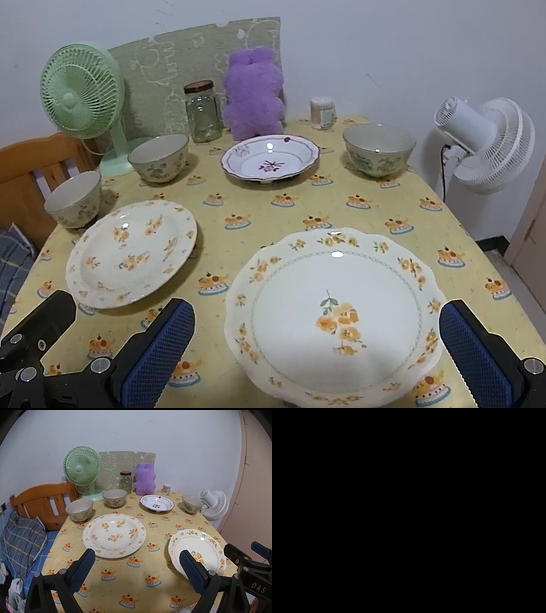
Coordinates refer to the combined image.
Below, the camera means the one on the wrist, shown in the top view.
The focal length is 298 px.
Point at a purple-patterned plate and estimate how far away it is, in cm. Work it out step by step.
Position in the image: (270, 163)
Endpoints: (223, 170), (317, 146)
Apparent size = √((317 - 223)² + (170 - 146)²) = 97 px
True size ≈ 17.7 cm
Depth = focal length · true size / apparent size = 298 · 17.7 / 97 = 54.4 cm
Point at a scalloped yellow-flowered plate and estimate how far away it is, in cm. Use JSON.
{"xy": [335, 318], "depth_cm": 28.8}
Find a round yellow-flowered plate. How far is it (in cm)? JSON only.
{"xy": [131, 252], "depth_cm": 36.3}
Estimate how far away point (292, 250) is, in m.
0.339
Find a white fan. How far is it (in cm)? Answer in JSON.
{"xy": [487, 143], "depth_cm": 66.4}
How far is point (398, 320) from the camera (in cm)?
27.9
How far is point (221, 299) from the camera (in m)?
0.313
